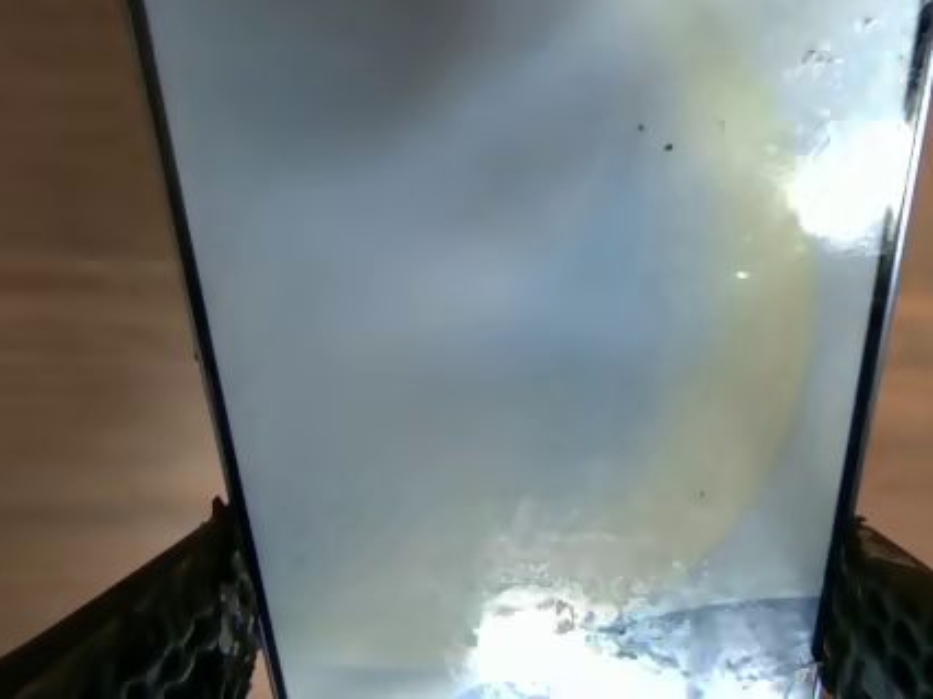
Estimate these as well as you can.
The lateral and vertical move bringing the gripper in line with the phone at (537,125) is 0 cm left and 6 cm up.
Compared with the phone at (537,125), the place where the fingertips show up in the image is lower.
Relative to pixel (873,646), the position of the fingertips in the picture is higher.
